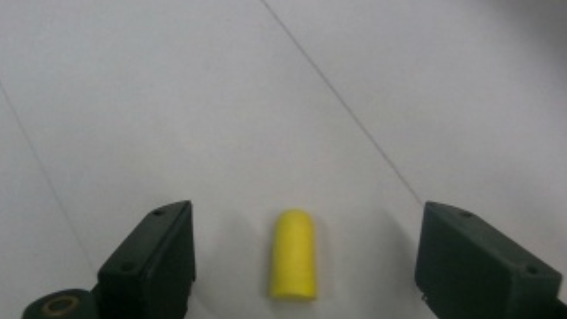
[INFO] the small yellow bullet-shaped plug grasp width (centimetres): 1.2
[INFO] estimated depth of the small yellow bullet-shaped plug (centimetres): 10.1
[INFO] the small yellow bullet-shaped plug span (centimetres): 2.4
